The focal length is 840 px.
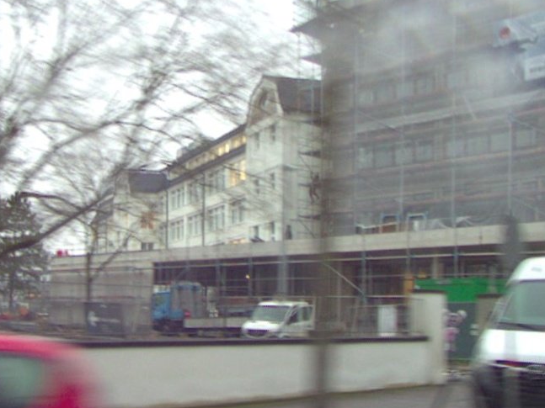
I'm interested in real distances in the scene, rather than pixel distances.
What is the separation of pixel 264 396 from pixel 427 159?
4123 centimetres

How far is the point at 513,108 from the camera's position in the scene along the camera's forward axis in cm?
4876

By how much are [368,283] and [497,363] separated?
43.3 m

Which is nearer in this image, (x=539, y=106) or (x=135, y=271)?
(x=539, y=106)

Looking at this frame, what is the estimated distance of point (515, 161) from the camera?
48295 mm

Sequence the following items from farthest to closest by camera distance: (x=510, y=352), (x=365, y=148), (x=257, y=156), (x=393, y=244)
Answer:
1. (x=365, y=148)
2. (x=393, y=244)
3. (x=257, y=156)
4. (x=510, y=352)

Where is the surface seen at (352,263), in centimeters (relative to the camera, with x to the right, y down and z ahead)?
(481, 378, 5530)

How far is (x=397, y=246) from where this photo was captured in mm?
53737

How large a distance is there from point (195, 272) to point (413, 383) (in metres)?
49.3

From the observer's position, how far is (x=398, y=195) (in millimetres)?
56307

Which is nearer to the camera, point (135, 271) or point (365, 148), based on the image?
point (365, 148)

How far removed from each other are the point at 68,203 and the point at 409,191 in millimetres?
28078

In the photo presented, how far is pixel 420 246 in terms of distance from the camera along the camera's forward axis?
5280 cm

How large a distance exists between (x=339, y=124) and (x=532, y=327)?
5588 mm

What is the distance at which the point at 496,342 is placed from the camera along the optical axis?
1198cm

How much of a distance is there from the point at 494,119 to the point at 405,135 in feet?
16.0

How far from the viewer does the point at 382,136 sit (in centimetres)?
5354

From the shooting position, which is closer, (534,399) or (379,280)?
(534,399)

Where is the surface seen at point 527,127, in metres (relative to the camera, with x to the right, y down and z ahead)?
(12.78, -3.57, 48.21)

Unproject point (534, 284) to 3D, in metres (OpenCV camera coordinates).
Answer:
(3.85, 1.24, 13.76)

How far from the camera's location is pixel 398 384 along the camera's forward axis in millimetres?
16592

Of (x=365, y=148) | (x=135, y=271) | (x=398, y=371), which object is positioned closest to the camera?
(x=398, y=371)

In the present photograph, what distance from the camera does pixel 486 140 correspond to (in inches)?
2208
